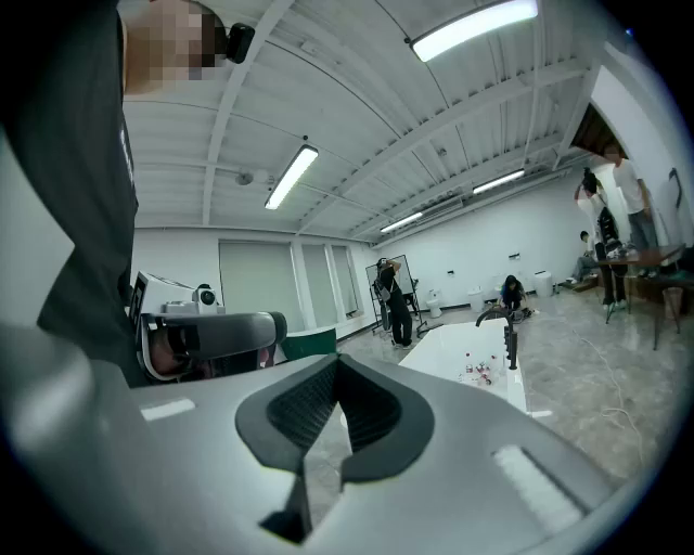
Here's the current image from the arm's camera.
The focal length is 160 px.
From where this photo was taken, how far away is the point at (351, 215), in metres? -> 3.964 metres
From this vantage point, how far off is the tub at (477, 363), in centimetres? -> 116.3 centimetres
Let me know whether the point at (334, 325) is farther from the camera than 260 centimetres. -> yes
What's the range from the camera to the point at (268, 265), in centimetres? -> 344.8 centimetres
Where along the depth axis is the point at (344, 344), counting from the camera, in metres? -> 3.777 metres
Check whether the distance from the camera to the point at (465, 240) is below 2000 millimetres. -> no
